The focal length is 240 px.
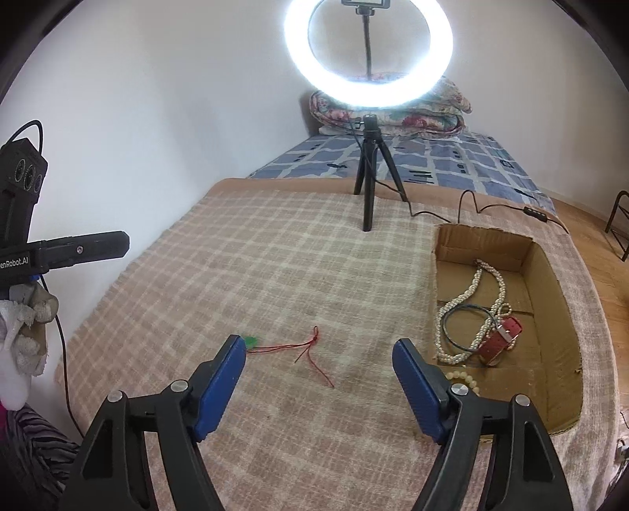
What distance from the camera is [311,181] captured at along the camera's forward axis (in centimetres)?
59.3

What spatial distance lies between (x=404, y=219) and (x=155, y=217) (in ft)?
1.922

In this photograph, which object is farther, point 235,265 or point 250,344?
point 235,265

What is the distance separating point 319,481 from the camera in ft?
0.517

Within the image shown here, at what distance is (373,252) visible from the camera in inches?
14.34

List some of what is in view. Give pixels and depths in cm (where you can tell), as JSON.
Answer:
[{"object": "pendant", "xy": [251, 341], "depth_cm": 28.0}, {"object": "cardboard box", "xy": [551, 299]}, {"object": "tripod", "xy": [367, 184], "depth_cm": 39.9}, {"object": "pearl necklace", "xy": [467, 299]}, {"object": "red watch", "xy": [506, 338], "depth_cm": 16.7}]

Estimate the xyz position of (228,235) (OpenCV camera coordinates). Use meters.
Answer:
(-0.179, -0.078, 0.467)

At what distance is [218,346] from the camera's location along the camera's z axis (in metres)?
0.282

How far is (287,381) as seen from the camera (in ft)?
0.782

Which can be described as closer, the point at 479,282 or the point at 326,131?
the point at 479,282

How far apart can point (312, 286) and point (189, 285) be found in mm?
214

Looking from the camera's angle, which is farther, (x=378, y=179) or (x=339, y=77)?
(x=378, y=179)

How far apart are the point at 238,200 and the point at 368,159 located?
35.3 cm

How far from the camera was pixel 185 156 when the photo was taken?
0.546 m

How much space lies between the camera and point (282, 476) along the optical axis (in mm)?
164

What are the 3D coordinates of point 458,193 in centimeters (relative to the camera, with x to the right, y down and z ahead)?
(32.8, -18.3, 46.7)

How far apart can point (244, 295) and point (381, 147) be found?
339 mm

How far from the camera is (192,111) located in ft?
1.667
